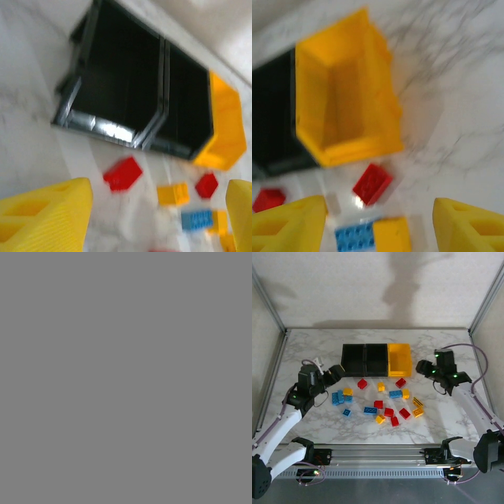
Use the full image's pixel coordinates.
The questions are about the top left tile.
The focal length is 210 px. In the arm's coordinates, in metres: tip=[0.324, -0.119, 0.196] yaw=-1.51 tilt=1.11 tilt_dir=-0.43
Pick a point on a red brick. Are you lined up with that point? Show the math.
Red brick: at (122, 173)
Where the gripper would land if it went straight down: (41, 198)
Gap right in the picture ≈ 0.082 m
Gap up in the picture ≈ 0.033 m
Picture right, in the arm's axes = (cos(yaw), sin(yaw)) = (cos(-1.51), sin(-1.51)) = (0.061, -0.998)
Picture up, in the arm's axes = (-sin(yaw), cos(yaw)) = (0.998, 0.061)
Move = gap right · picture right + gap up · picture up = 0.082 · (0.061, -0.998) + 0.033 · (0.998, 0.061) = (0.038, -0.080) m
Target = tip + move = (0.324, -0.119) + (0.038, -0.080) = (0.362, -0.199) m
Distance to move = √(0.038² + (-0.080)²) = 0.089 m
Lined up (within 0.02 m)? 0.089 ≥ 0.02, so no
